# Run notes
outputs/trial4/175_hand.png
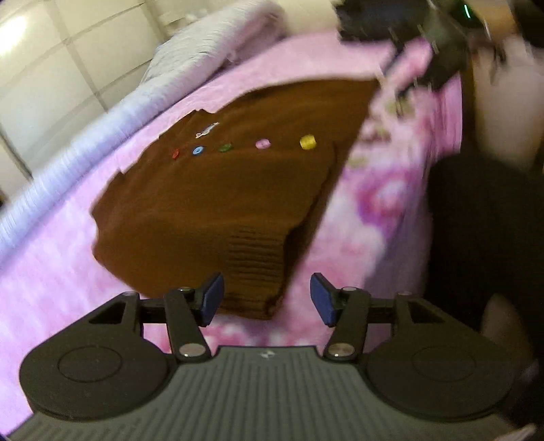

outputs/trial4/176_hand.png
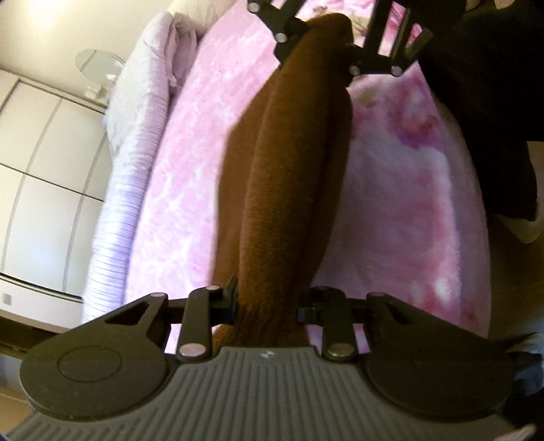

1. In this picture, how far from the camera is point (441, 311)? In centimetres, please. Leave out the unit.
12.3
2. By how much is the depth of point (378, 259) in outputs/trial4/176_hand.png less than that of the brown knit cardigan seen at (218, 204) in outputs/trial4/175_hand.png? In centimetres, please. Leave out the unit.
6.4
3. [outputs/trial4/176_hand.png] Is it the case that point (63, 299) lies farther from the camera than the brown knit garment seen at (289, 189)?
Yes
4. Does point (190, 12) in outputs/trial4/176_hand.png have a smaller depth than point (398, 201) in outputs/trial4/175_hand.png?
No
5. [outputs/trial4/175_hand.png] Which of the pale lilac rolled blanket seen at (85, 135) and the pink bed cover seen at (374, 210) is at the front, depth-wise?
pink bed cover
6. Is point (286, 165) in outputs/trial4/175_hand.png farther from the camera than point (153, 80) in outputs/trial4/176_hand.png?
No
